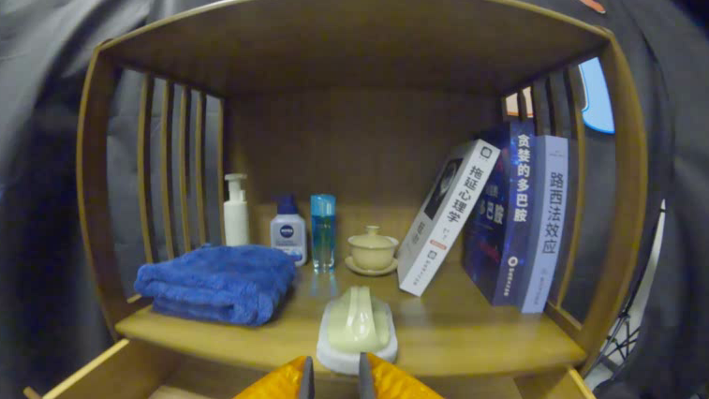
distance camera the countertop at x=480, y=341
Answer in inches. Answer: about 10.4 inches
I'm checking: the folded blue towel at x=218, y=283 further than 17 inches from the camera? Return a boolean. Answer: false
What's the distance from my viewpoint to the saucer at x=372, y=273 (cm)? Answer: about 44.9 centimetres
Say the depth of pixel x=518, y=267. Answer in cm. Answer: about 33.2 centimetres
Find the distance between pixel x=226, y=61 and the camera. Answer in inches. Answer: about 14.0 inches
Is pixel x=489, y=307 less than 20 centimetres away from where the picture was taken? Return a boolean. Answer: false
